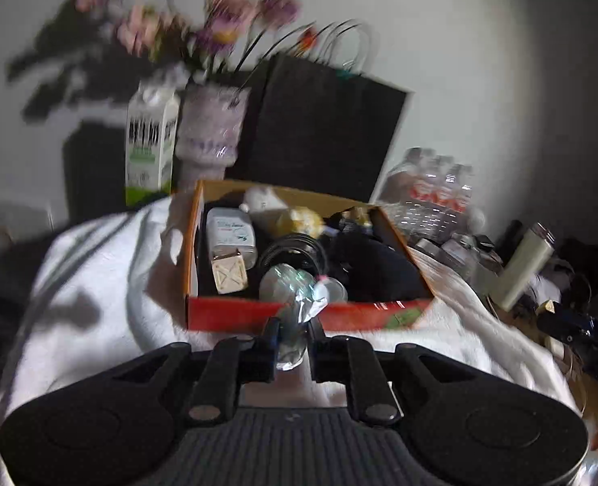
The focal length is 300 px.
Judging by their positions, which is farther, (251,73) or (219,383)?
(251,73)

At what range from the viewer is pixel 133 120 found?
0.41 m

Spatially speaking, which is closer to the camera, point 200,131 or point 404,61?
point 200,131

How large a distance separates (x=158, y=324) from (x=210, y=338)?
0.06 meters

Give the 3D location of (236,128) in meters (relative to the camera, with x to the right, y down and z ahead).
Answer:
(-0.109, -0.203, 0.499)

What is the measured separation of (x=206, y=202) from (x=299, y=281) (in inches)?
8.31

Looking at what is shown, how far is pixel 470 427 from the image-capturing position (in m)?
0.05

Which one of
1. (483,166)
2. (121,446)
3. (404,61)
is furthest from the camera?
(483,166)

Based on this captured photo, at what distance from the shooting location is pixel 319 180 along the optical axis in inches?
21.83

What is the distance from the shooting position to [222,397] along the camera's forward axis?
6.1 cm

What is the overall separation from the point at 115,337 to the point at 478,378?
13.29 inches

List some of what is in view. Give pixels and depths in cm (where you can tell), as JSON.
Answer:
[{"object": "white bottle", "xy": [230, 243], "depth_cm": 37.5}, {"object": "milk carton", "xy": [151, 141], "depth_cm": 42.9}, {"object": "white flask", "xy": [525, 262], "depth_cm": 50.9}, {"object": "white cloth", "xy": [94, 271], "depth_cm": 28.8}, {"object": "crumpled clear plastic wrapper", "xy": [297, 303]}, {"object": "black paper bag", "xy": [321, 125], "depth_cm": 50.5}]

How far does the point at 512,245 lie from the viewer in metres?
0.77

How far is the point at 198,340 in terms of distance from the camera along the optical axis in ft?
1.03

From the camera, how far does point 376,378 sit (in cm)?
7.3

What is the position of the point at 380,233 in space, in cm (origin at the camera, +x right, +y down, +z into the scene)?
(14.1, -1.7, 51.4)

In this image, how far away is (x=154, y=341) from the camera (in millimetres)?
284

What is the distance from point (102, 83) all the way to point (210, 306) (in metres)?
0.58
